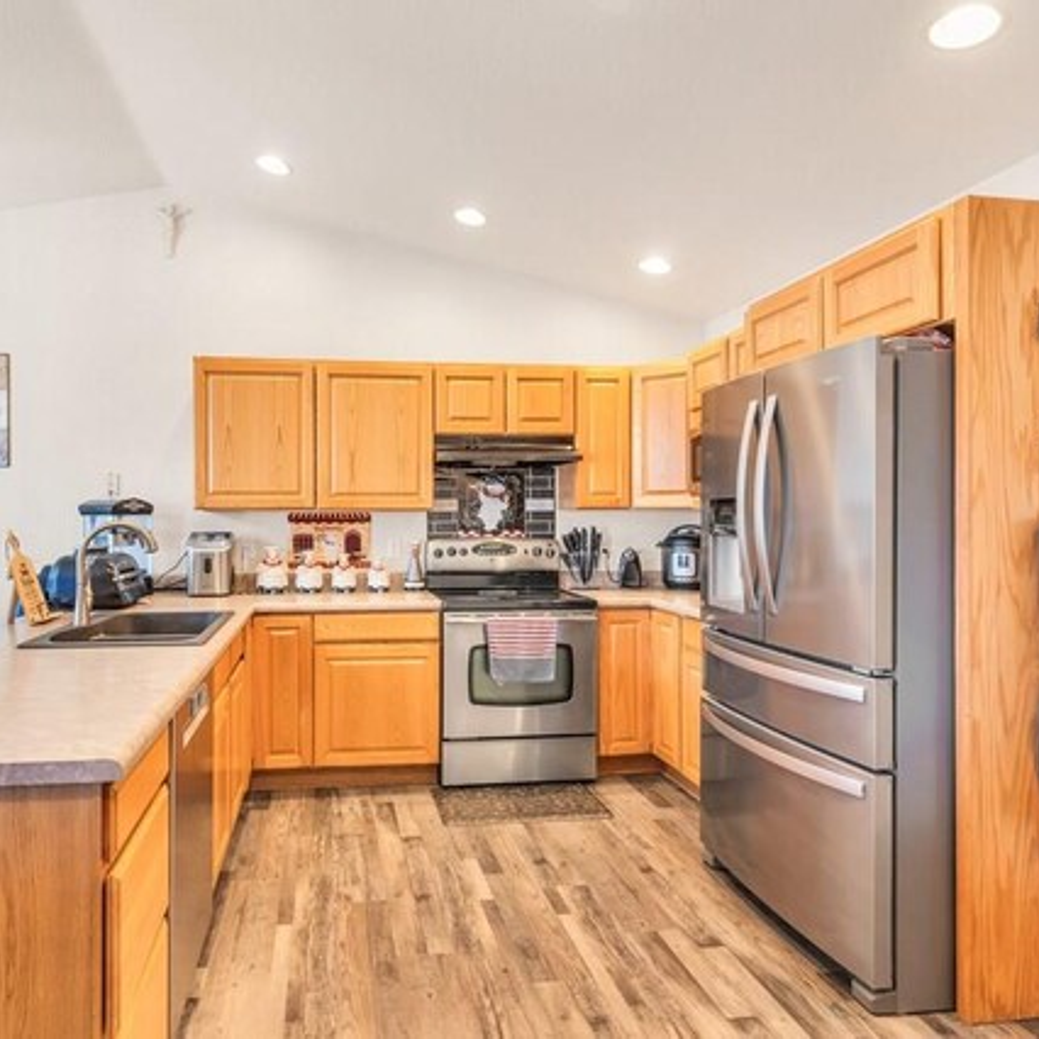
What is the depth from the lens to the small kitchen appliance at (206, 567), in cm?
358.4
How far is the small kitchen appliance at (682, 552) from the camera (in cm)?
379.5
